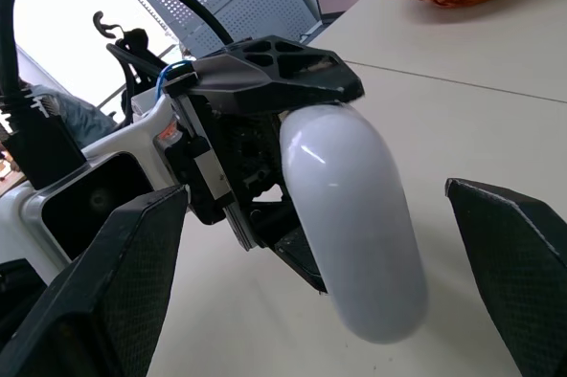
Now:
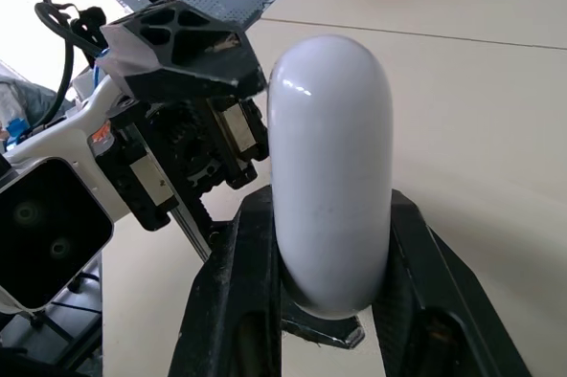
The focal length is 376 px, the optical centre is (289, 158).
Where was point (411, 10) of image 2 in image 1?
[458, 59]
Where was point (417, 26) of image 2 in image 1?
[464, 76]
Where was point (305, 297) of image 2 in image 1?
on the gripper
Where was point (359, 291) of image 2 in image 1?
on the gripper
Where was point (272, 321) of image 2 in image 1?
on the gripper
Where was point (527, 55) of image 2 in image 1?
out of view
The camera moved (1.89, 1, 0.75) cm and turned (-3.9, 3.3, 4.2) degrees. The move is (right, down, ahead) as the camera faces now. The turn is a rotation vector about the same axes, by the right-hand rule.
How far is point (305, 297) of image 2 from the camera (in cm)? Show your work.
Same point in image 1: it moves with the camera, so can't triangulate
Estimated depth ≈ 6.7 cm
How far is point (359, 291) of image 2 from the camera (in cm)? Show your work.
Same point in image 1: it moves with the camera, so can't triangulate
Estimated depth ≈ 6.7 cm
